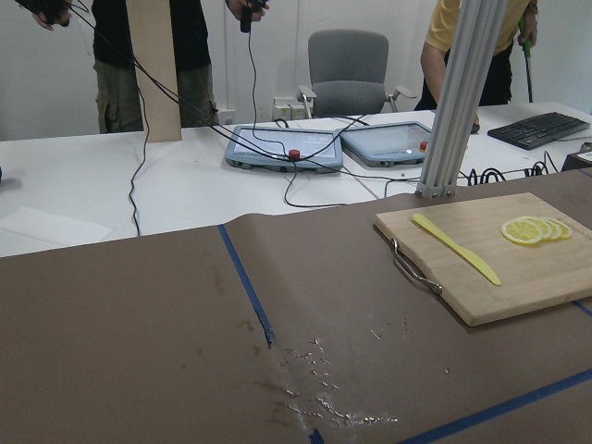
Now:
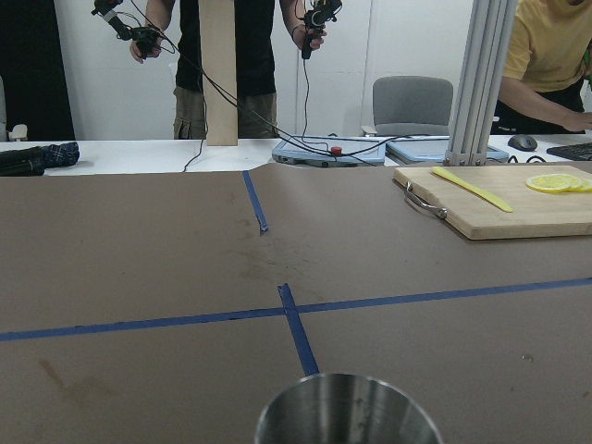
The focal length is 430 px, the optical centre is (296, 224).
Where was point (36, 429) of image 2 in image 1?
out of view
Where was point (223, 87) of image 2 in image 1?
[162, 82]
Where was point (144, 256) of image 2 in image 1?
[155, 406]
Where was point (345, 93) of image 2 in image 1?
[277, 45]
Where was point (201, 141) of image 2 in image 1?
[141, 138]
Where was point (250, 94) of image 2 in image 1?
[184, 68]
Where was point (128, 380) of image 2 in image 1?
out of view
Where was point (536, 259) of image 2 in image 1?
[531, 349]
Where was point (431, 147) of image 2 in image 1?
[386, 140]
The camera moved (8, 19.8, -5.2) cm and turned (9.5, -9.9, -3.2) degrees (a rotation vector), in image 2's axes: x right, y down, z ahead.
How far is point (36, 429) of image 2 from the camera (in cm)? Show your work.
Match in image 1: out of view, so can't triangulate
Estimated depth ≈ 24.7 cm
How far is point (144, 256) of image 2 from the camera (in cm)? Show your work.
Match in image 1: (155, 406)
Lens distortion: small
Corrected for the turn = (155, 406) rotated by (-9.5, 9.9, 3.2) degrees = (213, 480)
Disparity in y = 480 - 256 = 224 px
Pixels from centre = 480 - 224 = 256 px
Depth = (focal length * move down - pixels from centre * move ahead) / disparity = (430 * 19.8 - 256 * (-5.2)) / 224 = (8514 - (-1331.2)) / 224 = 9845.2 / 224 = 44.0 cm
